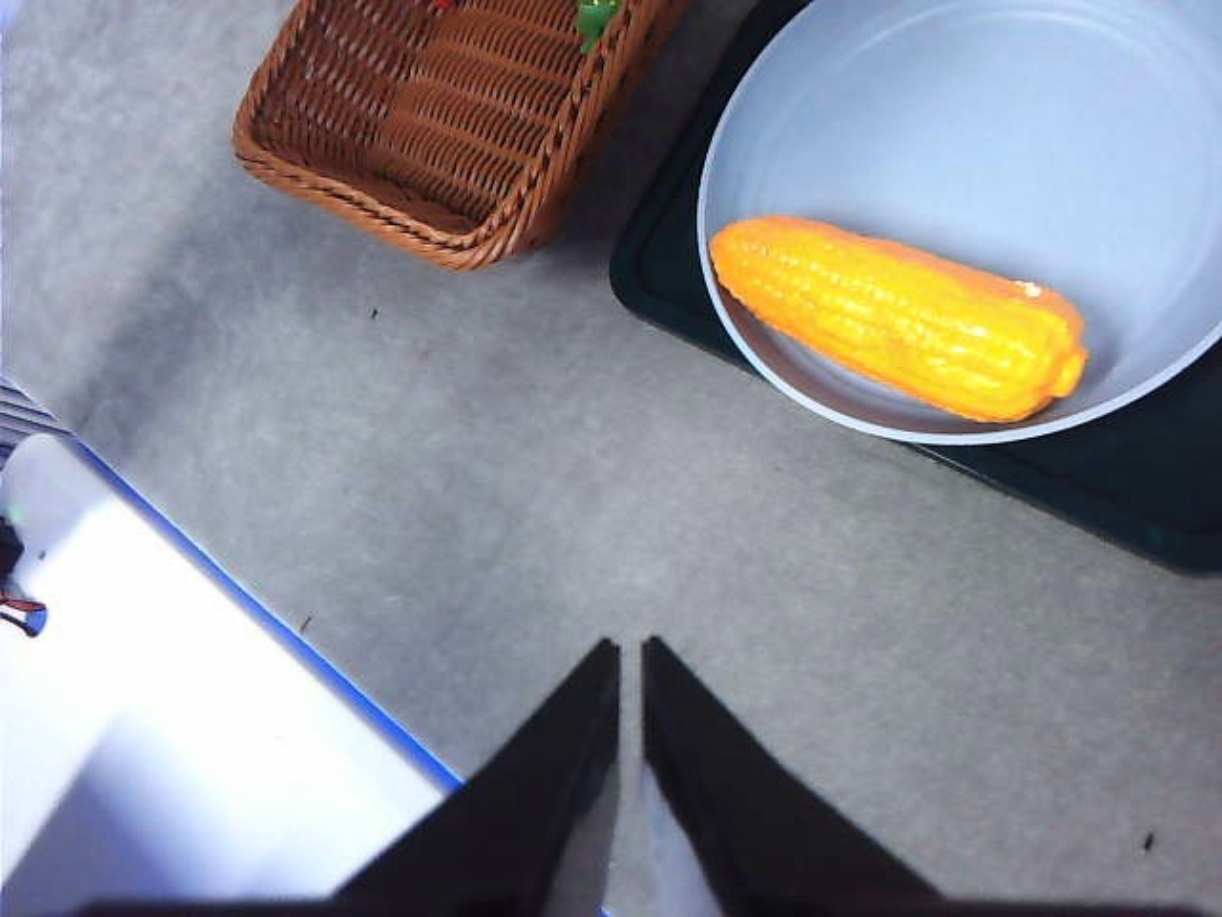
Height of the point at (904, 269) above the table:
5 cm
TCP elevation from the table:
21 cm
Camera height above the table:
32 cm
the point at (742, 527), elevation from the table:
0 cm
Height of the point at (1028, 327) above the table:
5 cm
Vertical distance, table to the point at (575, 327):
0 cm
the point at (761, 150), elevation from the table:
2 cm
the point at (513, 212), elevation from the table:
7 cm
